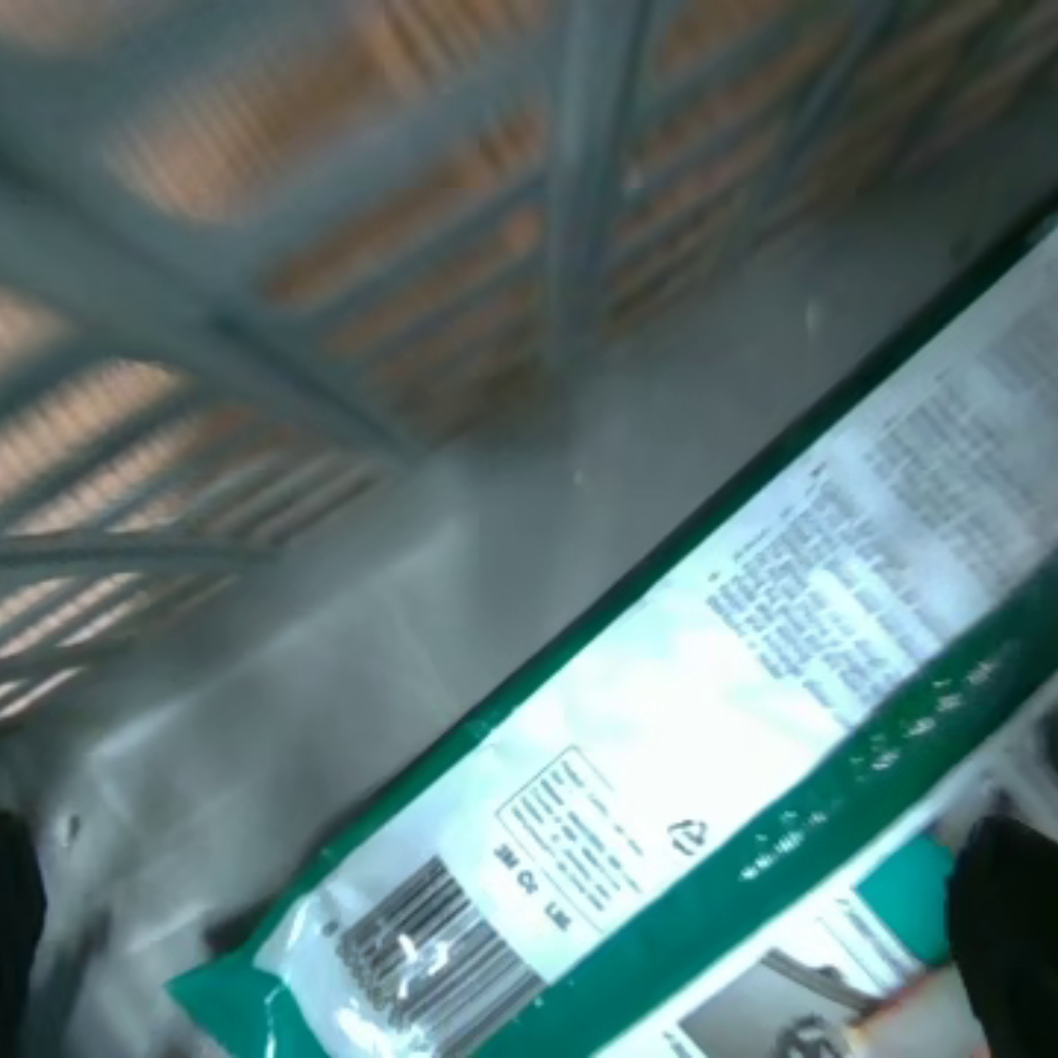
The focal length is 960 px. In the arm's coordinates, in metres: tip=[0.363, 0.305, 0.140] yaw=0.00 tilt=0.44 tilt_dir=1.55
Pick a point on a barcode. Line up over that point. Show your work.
Barcode: at (436, 968)
Spot straight below the gripper: (476, 669)
Offset right in the picture ~ -0.008 m
Offset up in the picture ~ -0.068 m
Picture right, in the arm's axes = (cos(yaw), sin(yaw)) = (cos(0.00), sin(0.00)) = (1.000, 0.000)
Picture up, in the arm's axes = (-sin(yaw), cos(yaw)) = (0.000, 1.000)
Move = offset right * picture right + offset up * picture up = -0.008 * (1.000, 0.000) + (-0.068) * (0.000, 1.000) = (-0.008, -0.068) m
New position = tip + move = (0.363, 0.305) + (-0.008, -0.068) = (0.355, 0.237) m
Length of the move = sqrt((-0.008)**2 + (-0.068)**2) = 0.068 m
Lined up already (within 0.02 m)? 0.068 >= 0.02, so no
